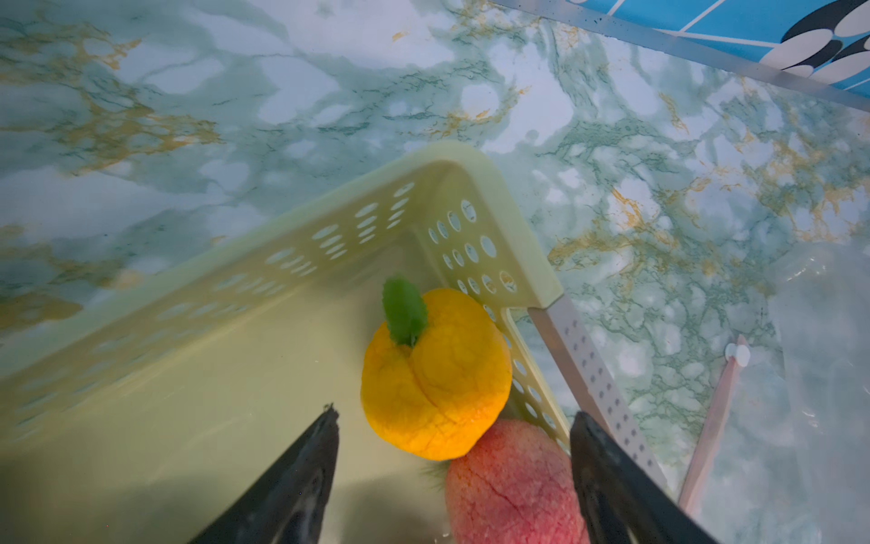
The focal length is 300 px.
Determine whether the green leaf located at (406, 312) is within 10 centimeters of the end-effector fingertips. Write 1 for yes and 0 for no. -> 1
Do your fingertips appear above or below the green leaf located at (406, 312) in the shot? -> below
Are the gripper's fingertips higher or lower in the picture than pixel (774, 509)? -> higher
